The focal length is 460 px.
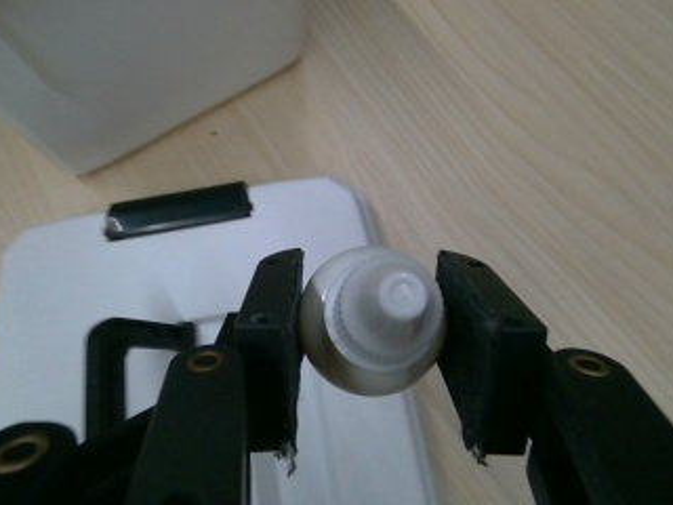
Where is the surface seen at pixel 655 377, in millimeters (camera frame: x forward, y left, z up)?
(222, -153, -60)

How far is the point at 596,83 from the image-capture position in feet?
0.921

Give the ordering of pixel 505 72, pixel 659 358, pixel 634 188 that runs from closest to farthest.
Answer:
pixel 659 358, pixel 634 188, pixel 505 72

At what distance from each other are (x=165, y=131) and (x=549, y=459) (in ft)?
0.803

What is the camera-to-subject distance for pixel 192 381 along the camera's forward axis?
65mm

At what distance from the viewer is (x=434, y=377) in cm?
22.0

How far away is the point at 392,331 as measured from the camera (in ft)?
0.269

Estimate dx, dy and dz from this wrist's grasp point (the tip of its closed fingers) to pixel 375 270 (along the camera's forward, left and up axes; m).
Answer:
(-0.027, -0.002, 0.005)

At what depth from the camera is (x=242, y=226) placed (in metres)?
0.212

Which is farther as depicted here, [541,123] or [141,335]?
[541,123]

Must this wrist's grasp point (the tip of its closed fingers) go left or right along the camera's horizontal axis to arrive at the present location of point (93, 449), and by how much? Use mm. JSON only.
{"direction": "left", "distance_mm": 38}

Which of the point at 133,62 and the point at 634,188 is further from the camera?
the point at 634,188

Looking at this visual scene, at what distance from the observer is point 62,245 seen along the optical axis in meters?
0.208

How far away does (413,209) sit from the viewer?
0.818 ft

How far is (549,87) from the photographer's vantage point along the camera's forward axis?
0.279 m

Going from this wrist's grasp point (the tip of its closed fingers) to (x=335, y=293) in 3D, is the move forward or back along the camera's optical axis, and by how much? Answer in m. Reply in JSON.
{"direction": "back", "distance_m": 0.027}

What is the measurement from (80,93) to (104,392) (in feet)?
0.435

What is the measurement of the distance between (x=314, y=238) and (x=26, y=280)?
133 mm

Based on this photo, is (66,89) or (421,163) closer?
(66,89)

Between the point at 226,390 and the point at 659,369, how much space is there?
0.237m

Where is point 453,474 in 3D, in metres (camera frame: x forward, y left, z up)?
(0.206, -0.052, -0.100)

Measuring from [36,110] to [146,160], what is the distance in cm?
6.8

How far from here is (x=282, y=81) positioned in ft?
0.907

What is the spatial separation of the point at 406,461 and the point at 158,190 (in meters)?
0.187

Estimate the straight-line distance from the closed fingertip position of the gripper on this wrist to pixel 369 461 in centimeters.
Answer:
10.1

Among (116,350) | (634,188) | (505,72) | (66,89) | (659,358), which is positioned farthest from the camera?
(505,72)

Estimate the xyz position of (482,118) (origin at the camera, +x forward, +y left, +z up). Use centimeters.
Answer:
(27.0, -8.5, 7.8)
